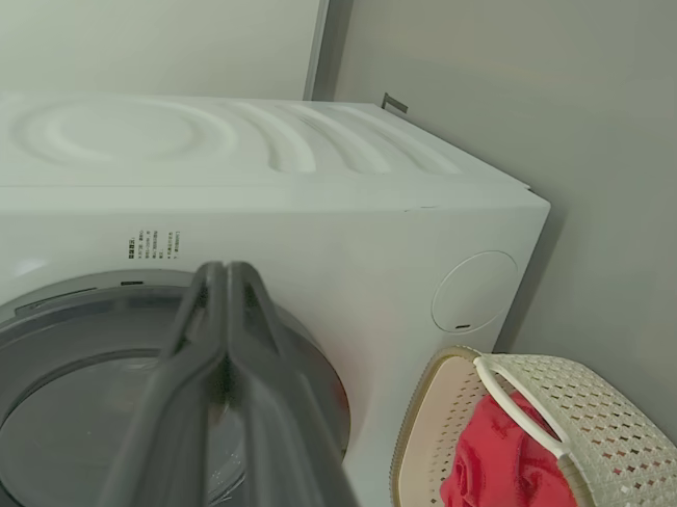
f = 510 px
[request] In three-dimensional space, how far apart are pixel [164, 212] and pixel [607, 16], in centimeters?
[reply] 45.4 centimeters
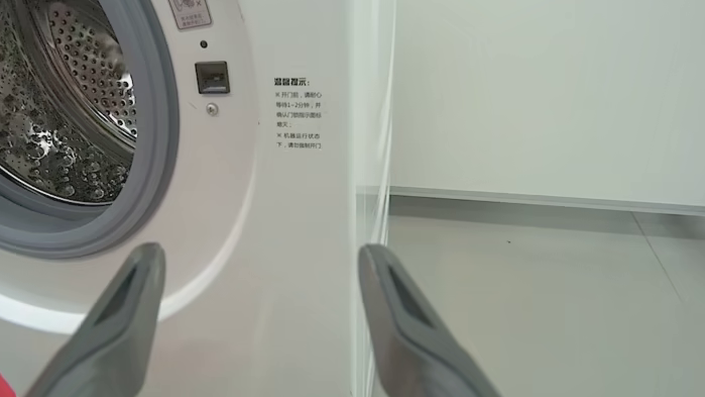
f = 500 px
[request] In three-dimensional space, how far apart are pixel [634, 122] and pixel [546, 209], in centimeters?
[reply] 26.6 centimeters
